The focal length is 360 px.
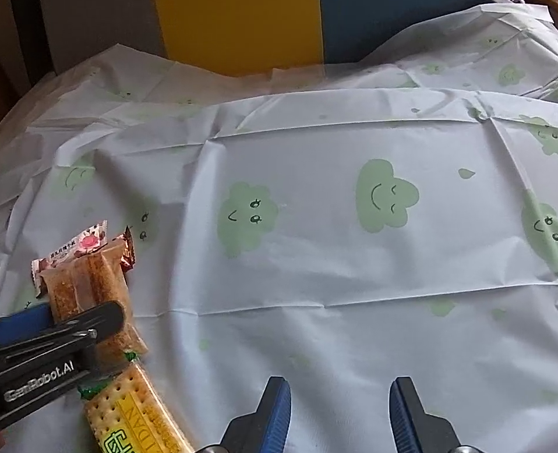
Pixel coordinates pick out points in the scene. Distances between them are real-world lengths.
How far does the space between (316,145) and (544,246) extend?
0.190 m

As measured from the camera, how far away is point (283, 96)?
1.136 ft

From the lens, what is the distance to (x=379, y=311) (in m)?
0.190

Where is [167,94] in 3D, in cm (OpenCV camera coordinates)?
(-23.4, -27.6, 67.7)

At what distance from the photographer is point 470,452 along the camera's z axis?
0.060 meters

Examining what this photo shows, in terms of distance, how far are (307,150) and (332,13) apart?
0.597m

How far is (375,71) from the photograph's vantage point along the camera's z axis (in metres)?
0.610

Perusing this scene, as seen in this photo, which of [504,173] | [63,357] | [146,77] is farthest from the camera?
[146,77]

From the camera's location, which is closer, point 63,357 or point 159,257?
point 63,357

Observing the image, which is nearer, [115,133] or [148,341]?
[148,341]

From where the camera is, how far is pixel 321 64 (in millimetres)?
769

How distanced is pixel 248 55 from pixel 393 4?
34.8 cm

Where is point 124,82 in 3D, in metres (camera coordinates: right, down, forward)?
(-0.325, -0.306, 0.653)

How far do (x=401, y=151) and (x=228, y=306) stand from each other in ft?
0.574

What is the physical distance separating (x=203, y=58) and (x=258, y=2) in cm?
18.8

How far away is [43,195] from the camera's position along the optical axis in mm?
315

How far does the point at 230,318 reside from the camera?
0.205 metres

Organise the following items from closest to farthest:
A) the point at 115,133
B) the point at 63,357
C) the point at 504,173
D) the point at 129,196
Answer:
1. the point at 63,357
2. the point at 504,173
3. the point at 129,196
4. the point at 115,133

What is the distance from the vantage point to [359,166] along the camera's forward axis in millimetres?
264

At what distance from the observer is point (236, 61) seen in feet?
2.617

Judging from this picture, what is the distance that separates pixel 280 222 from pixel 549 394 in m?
0.201

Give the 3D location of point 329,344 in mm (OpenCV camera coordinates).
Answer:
(27, 63, 183)

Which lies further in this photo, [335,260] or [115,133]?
[115,133]
